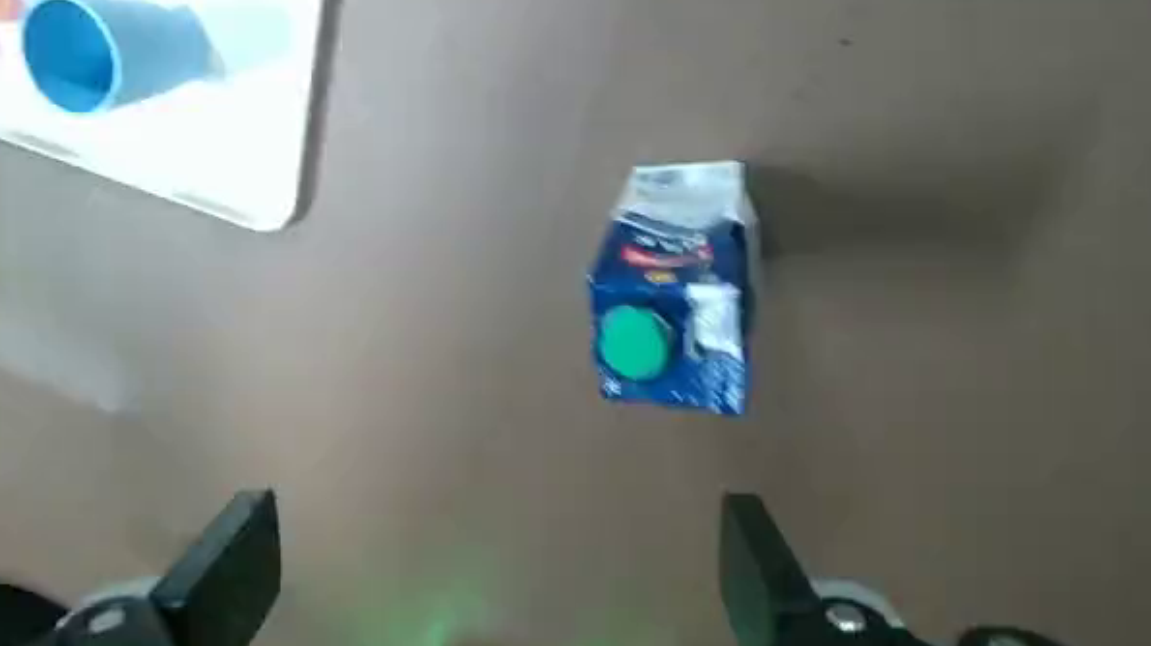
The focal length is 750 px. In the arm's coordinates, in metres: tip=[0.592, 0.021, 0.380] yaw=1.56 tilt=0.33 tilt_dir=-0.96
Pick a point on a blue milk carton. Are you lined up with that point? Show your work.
Blue milk carton: pixel (670, 279)
Where the gripper would land: (686, 153)
Error right in the picture ≈ 0.014 m (as if seen from straight overhead; perspective puts the point's pixel left of the landing spot)
Error up in the picture ≈ -0.011 m
Picture right, in the arm's axes = (cos(yaw), sin(yaw)) = (cos(1.56), sin(1.56)) = (0.011, 1.000)
Picture up, in the arm's axes = (-sin(yaw), cos(yaw)) = (-1.000, 0.011)
Move = error right × picture right + error up × picture up = 0.014 × (0.011, 1.000) + (-0.011) × (-1.000, 0.011) = (0.011, 0.014) m
Target = tip + move = (0.592, 0.021) + (0.011, 0.014) = (0.603, 0.035) m
Distance to move = √(0.011² + 0.014²) = 0.018 m
Lined up (within 0.02 m)? 0.018 < 0.02, so yes
